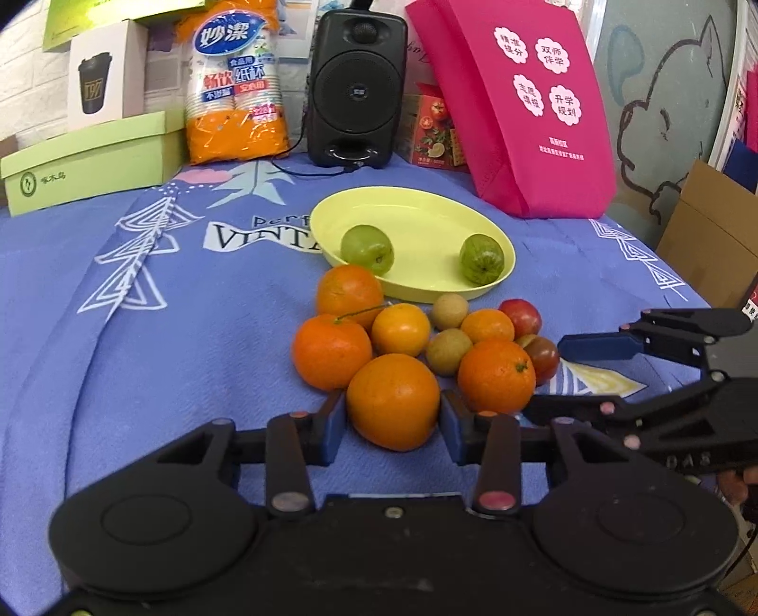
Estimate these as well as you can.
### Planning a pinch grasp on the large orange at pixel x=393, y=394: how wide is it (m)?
0.038 m

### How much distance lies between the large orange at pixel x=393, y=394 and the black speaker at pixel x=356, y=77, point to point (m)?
0.438 m

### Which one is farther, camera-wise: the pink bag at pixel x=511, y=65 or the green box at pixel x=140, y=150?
The pink bag

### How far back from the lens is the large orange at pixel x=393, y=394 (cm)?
13.5 cm

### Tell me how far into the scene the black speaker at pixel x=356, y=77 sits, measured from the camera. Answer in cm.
39.7 cm

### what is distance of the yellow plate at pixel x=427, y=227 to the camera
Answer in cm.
35.9 cm

